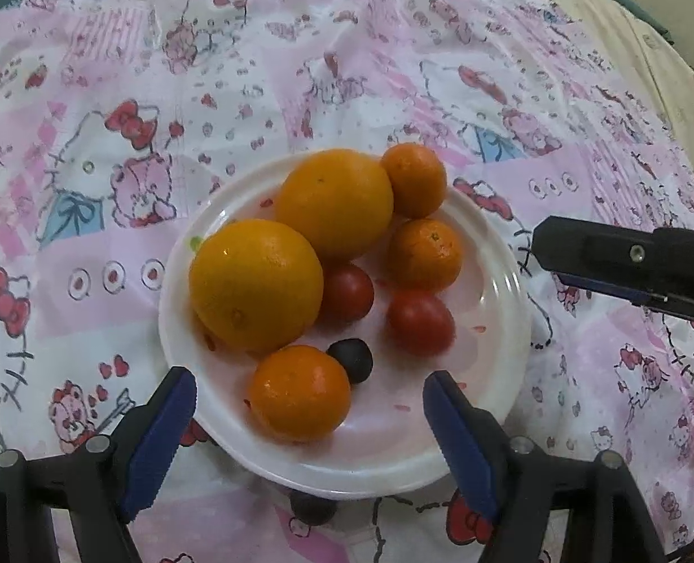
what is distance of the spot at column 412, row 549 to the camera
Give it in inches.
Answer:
In this image, the depth of the spot at column 412, row 549 is roughly 5.6 in.
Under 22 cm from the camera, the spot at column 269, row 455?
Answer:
yes
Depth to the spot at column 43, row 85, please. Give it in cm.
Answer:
Measured from the camera, the spot at column 43, row 85 is 19.2 cm away.
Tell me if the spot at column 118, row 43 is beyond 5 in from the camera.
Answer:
yes
